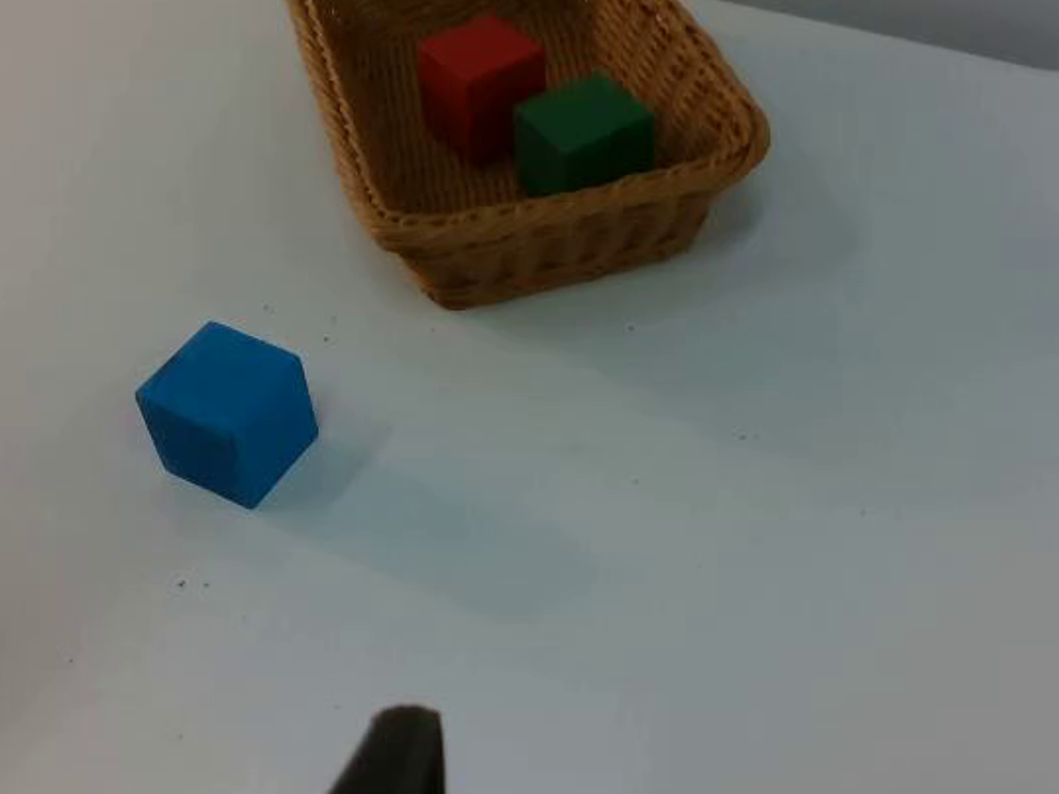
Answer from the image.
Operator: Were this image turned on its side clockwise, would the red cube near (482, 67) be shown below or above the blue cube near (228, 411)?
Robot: below
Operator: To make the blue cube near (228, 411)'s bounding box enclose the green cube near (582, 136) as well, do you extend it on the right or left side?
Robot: right
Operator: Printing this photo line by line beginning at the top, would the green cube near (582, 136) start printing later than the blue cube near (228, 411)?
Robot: no
